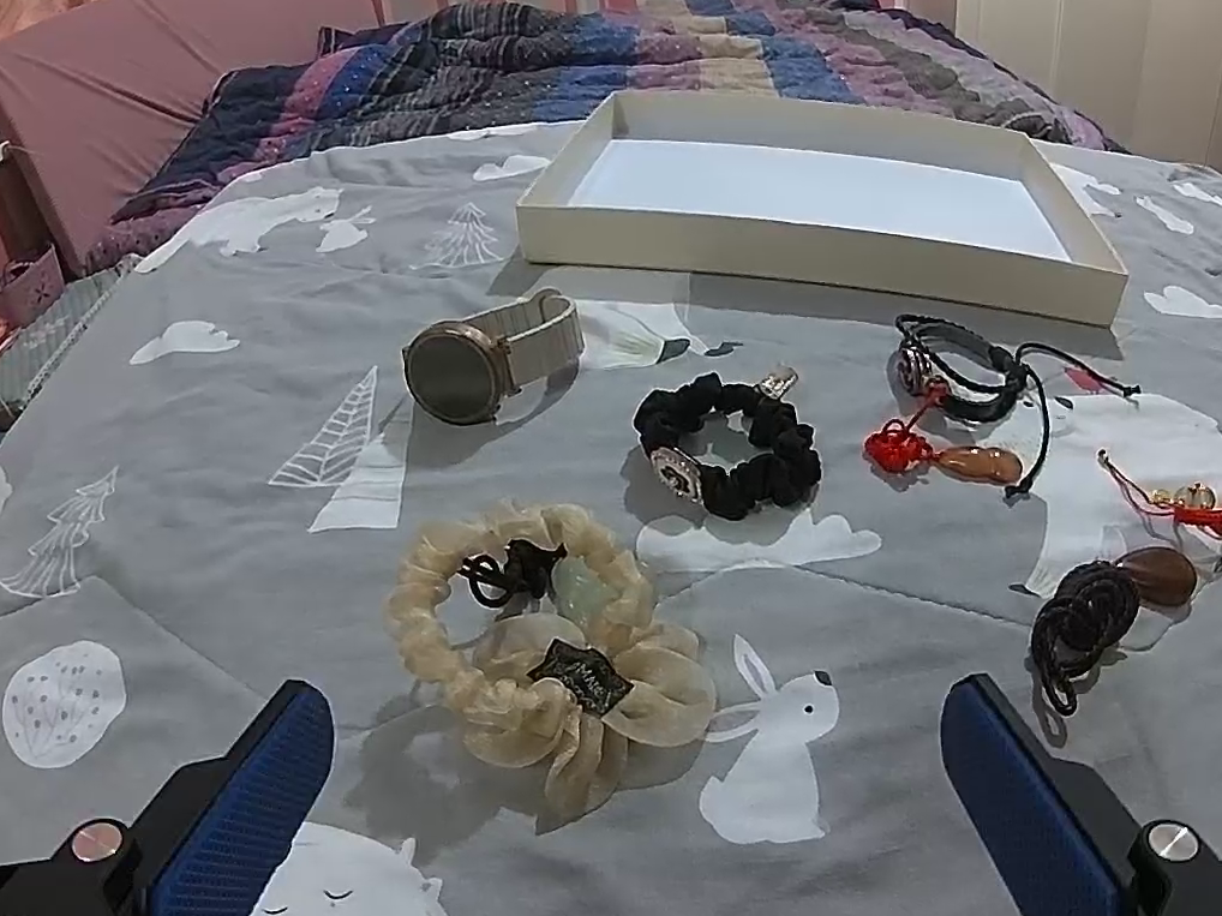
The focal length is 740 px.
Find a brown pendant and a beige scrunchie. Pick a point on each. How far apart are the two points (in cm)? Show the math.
Brown pendant: pixel (1154, 580), depth: about 21.2 cm
Beige scrunchie: pixel (546, 660), depth: about 20.0 cm
Offset in the image plane: about 20.7 cm
Depth offset = 21.2 - 20.0 = 1.2 cm
Total distance = sqrt(offset in the image plane^2 + depth offset^2) = sqrt(20.7^2 + 1.2^2) = 20.7 cm
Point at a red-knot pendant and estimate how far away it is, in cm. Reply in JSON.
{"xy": [945, 458], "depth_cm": 26.4}
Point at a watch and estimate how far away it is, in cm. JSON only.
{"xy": [490, 358], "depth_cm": 27.8}
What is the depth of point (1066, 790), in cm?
7.5
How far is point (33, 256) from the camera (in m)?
1.119
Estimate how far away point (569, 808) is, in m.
0.178
